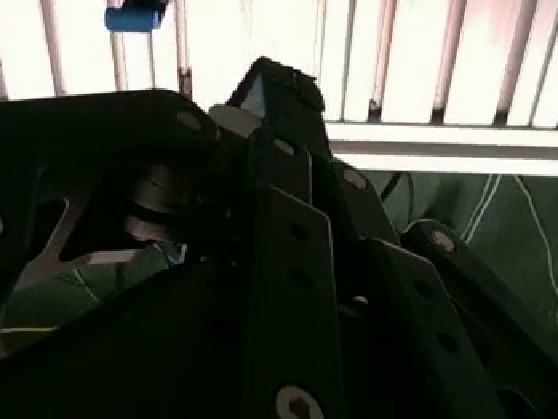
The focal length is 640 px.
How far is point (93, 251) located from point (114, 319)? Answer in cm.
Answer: Approx. 3.2 centimetres.
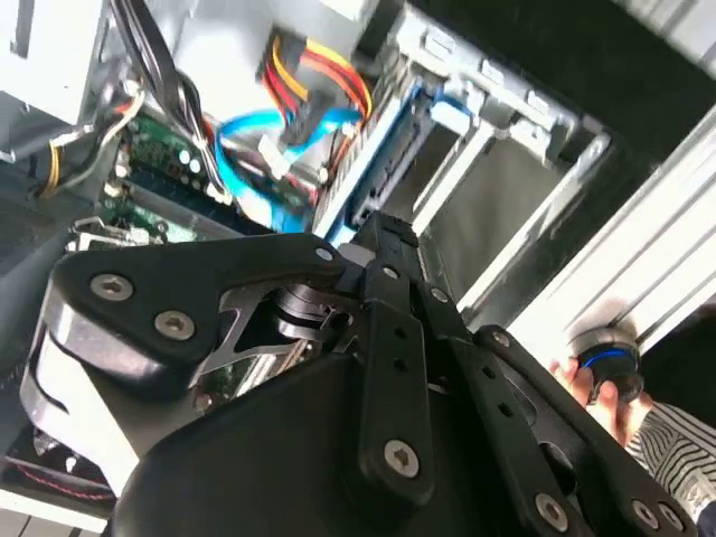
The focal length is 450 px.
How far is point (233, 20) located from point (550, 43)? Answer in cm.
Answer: Approx. 23.6 centimetres.
